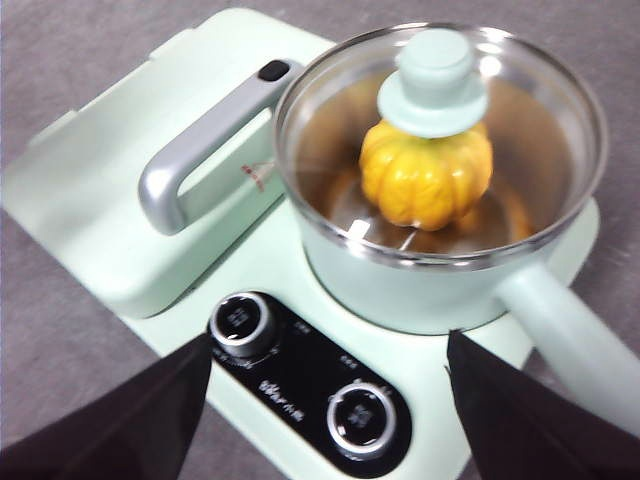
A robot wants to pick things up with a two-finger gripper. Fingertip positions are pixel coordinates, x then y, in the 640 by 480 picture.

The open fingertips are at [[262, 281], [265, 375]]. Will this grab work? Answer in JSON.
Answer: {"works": false, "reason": "blocked"}

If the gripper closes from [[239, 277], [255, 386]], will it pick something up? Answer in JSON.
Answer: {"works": true}

